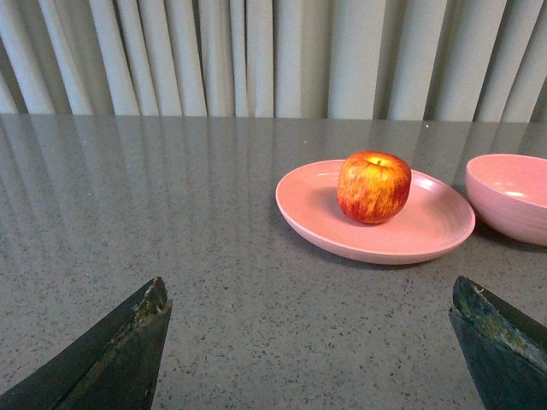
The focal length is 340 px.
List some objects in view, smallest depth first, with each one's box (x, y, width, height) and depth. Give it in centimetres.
- red apple: [337, 151, 75, 73]; 30.8 cm
- pink plate: [276, 160, 199, 105]; 35.2 cm
- pink bowl: [466, 154, 81, 92]; 38.8 cm
- white curtain: [0, 0, 547, 122]; 65.2 cm

